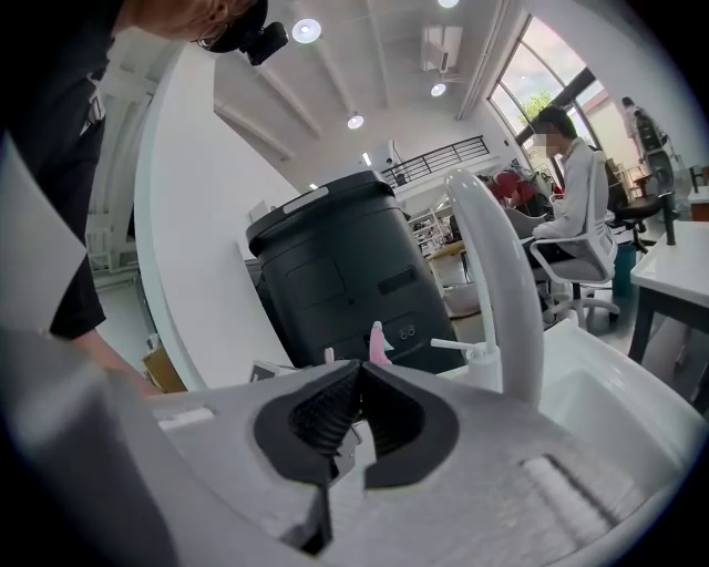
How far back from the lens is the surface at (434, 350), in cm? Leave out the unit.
50.7
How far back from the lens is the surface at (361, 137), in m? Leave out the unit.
5.065
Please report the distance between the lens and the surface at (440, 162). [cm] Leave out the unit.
500.8
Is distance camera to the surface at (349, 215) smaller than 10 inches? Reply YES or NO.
NO
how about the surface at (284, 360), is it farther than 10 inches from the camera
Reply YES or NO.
YES
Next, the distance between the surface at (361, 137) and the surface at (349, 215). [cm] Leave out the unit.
683.0
